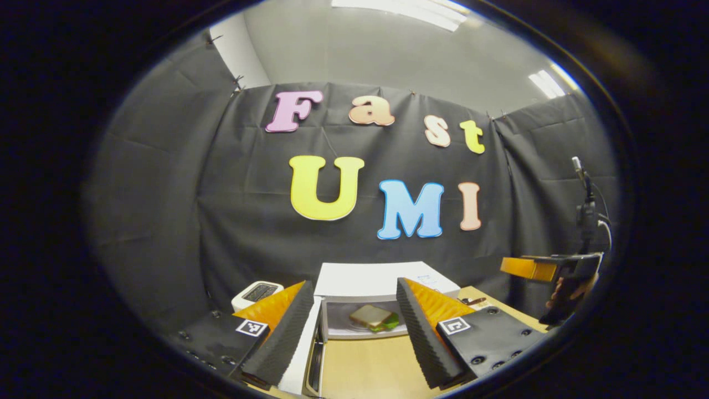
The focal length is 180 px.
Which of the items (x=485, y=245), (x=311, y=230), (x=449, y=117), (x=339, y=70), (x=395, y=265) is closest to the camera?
(x=395, y=265)

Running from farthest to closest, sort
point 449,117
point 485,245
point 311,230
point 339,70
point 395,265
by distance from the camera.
1. point 339,70
2. point 449,117
3. point 485,245
4. point 311,230
5. point 395,265

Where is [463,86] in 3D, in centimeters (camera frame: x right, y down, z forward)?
(153.1, -186.4, 160.6)

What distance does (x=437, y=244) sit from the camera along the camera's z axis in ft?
2.746

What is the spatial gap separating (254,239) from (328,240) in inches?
13.32

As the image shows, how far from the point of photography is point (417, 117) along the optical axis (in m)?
0.954

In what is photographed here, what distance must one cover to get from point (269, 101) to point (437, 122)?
3.552 feet

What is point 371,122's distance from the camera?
909 mm

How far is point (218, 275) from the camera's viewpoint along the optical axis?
0.615 m

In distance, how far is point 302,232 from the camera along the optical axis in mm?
736

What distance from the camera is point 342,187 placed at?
0.799 metres

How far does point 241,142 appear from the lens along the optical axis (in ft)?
2.428

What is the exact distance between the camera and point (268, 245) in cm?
69.2

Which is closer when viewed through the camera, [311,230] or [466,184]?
[311,230]

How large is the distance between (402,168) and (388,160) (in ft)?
0.279

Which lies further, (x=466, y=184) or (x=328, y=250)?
(x=466, y=184)

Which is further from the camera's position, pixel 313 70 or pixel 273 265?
pixel 313 70

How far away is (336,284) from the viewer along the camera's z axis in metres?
0.467

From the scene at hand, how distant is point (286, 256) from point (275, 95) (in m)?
1.070

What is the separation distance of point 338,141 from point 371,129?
0.652 ft

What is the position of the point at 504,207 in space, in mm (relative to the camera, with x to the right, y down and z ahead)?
(1014, 38, 885)

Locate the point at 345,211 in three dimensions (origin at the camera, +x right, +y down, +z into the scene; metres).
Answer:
(-0.040, 0.047, 0.783)

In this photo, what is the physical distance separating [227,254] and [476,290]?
134.7 cm
